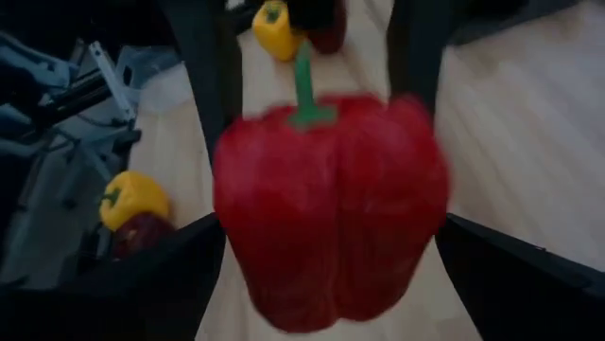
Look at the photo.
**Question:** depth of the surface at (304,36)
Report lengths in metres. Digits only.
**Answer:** 0.490

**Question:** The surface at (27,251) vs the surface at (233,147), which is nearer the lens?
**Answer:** surface at (233,147)

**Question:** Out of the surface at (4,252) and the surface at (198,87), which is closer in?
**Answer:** surface at (198,87)

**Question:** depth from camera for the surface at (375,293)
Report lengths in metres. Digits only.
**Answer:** 0.101

